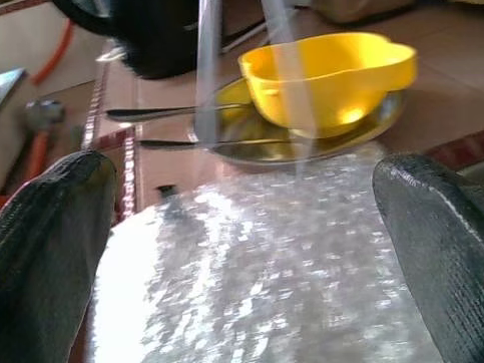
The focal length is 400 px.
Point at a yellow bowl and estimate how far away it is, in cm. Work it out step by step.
Pixel: (314, 86)
Endpoints: (253, 100), (415, 67)
Size in pixels = √((415 - 253)² + (100 - 67)²) = 165 px
Physical size ≈ 11.4 cm
Depth = focal length · physical size / size in pixels = 400 · 11.4 / 165 = 27.6 cm
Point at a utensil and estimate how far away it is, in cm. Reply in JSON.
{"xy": [157, 114], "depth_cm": 42.6}
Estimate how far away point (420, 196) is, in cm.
7.8
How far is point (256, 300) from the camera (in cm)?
18.5
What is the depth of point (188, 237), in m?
0.233
